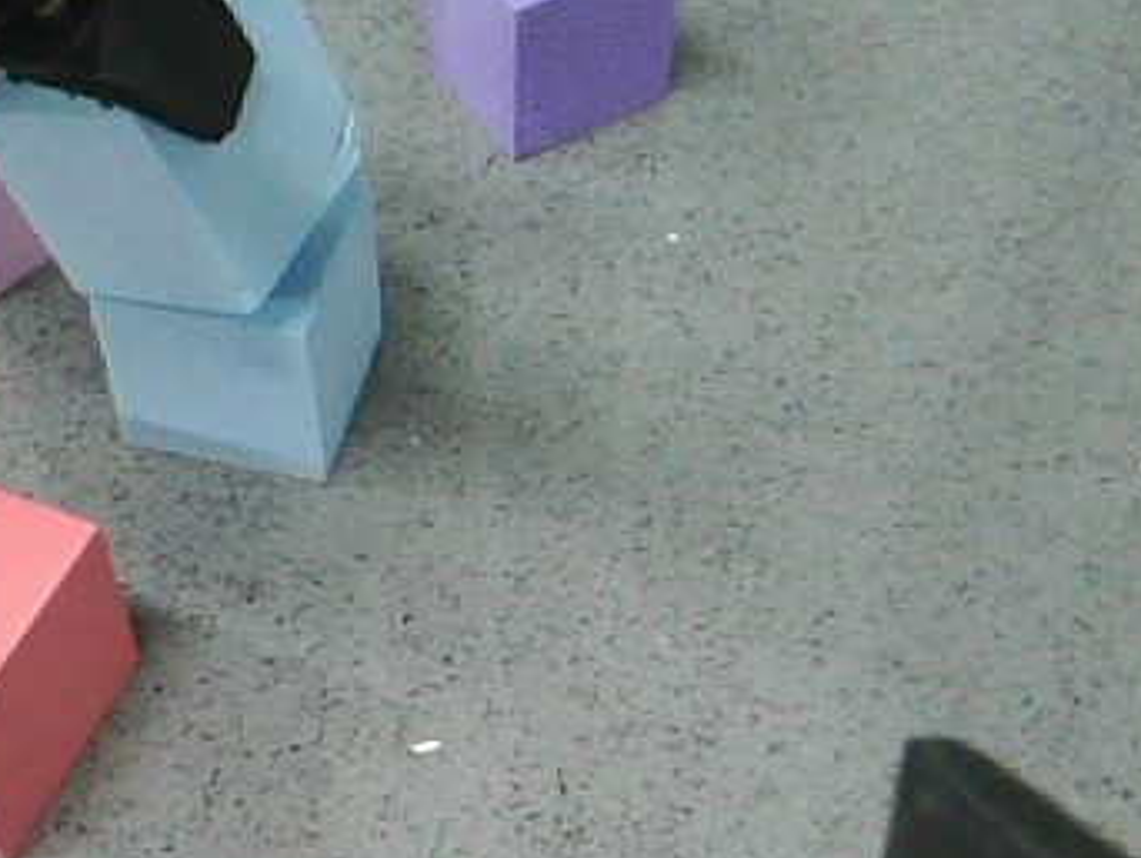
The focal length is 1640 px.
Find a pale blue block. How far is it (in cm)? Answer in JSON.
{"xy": [155, 215], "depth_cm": 36.1}
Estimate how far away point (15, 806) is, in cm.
37.8
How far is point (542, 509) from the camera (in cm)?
44.4
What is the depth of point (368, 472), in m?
0.455
